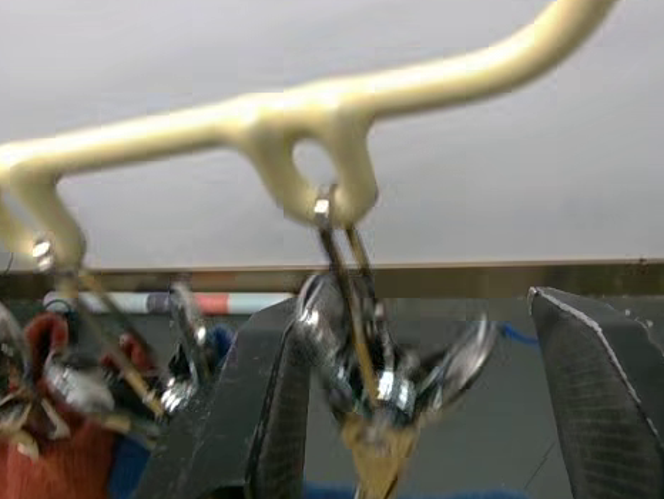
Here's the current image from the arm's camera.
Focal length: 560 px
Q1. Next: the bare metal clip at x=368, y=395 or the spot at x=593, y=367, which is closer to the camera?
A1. I'd say the spot at x=593, y=367.

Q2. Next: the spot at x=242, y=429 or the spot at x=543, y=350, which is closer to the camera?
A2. I'd say the spot at x=242, y=429.

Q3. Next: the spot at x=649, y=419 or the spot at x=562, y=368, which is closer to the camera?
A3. I'd say the spot at x=649, y=419.

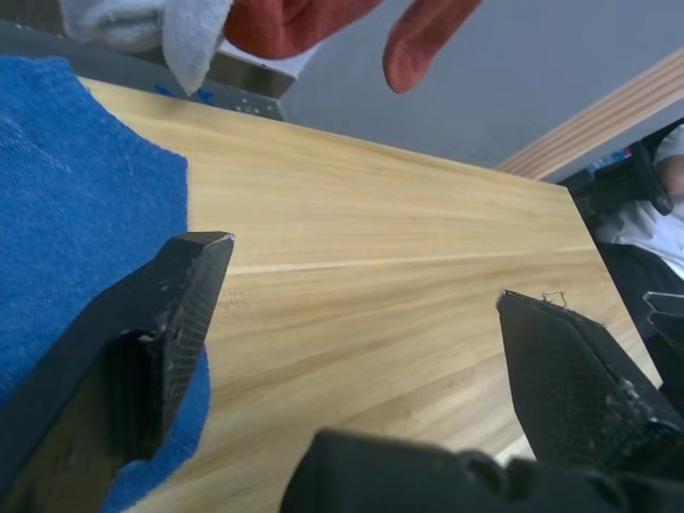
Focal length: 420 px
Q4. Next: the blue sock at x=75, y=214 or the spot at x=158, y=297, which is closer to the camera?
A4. I'd say the spot at x=158, y=297.

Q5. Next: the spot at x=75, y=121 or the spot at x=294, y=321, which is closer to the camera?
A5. I'd say the spot at x=75, y=121.

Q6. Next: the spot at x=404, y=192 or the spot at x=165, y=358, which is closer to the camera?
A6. I'd say the spot at x=165, y=358.

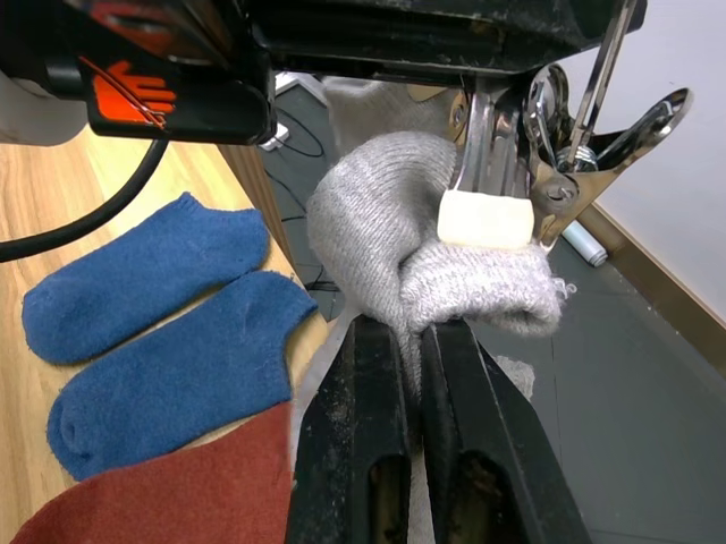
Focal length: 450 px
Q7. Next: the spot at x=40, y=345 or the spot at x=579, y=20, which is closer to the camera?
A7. I'd say the spot at x=579, y=20.

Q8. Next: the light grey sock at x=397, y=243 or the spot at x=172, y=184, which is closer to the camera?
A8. I'd say the light grey sock at x=397, y=243.

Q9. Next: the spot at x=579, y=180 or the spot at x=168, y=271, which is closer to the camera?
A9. I'd say the spot at x=579, y=180.

